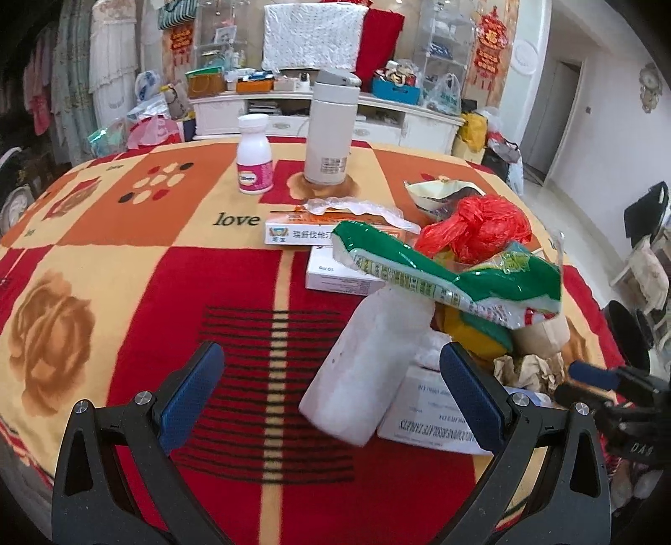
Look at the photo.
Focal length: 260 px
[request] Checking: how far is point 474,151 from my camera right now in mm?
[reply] 1485
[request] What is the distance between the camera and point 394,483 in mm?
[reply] 119
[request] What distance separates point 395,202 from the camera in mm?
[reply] 346
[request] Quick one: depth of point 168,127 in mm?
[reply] 1142
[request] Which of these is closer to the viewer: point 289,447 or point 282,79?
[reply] point 289,447
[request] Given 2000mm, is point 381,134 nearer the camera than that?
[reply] Yep
